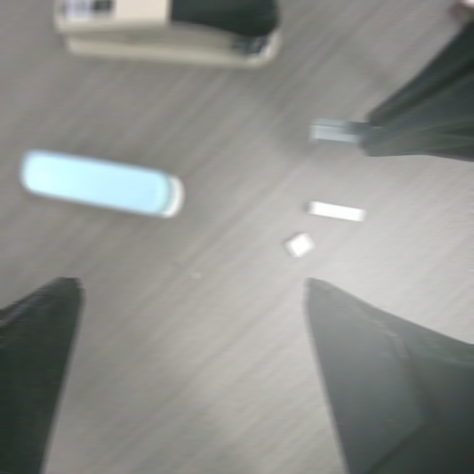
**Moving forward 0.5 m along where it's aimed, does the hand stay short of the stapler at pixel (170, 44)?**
no

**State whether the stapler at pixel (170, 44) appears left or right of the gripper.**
left

